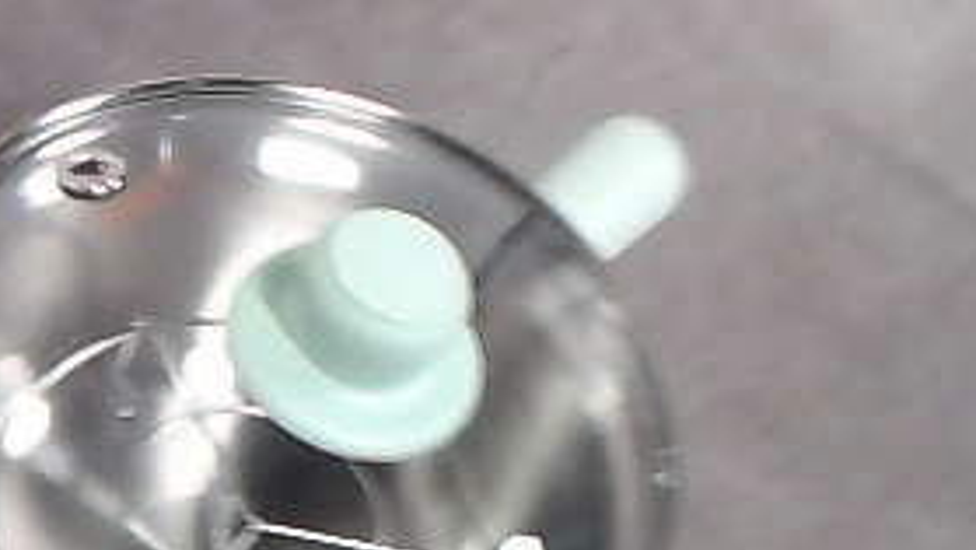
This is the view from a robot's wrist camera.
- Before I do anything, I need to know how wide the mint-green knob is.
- Roughly 43 mm.
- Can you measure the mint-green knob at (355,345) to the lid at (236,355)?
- Roughly 23 mm in a straight line.
